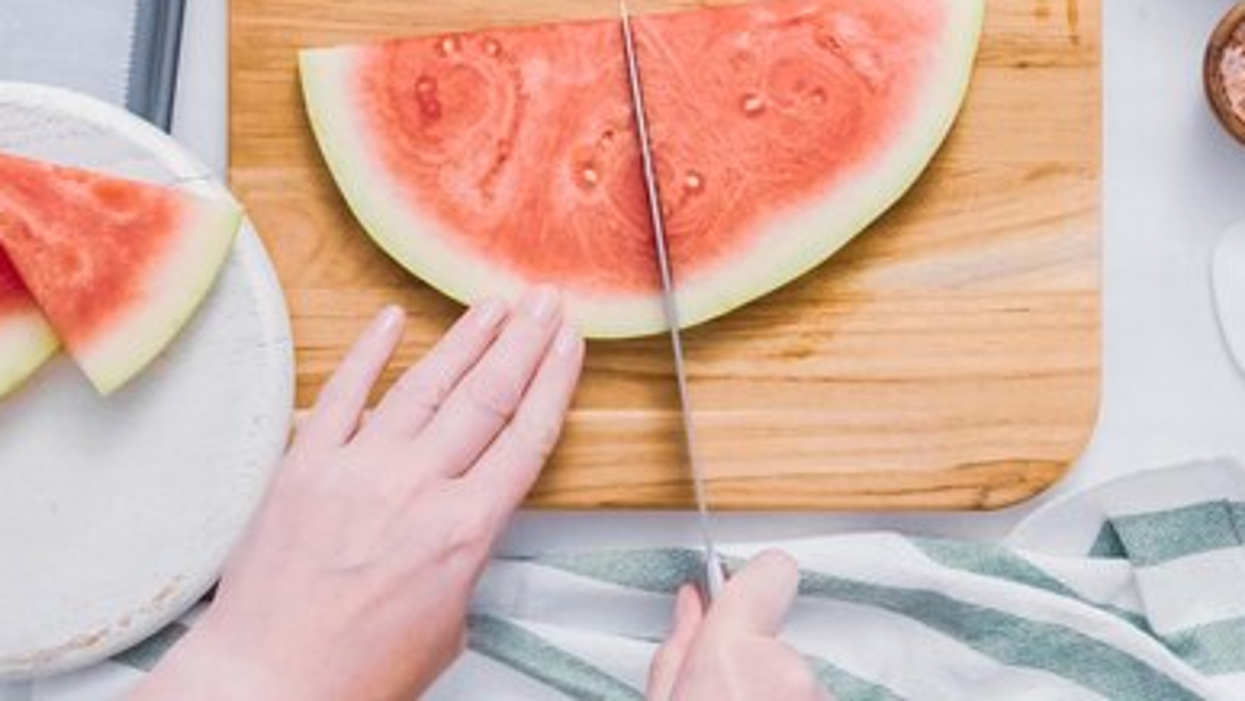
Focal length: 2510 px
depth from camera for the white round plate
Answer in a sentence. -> The camera's distance to the white round plate comes out to 0.936 m.
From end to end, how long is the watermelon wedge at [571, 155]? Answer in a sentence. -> The longest measurement of the watermelon wedge at [571, 155] is around 0.238 m.
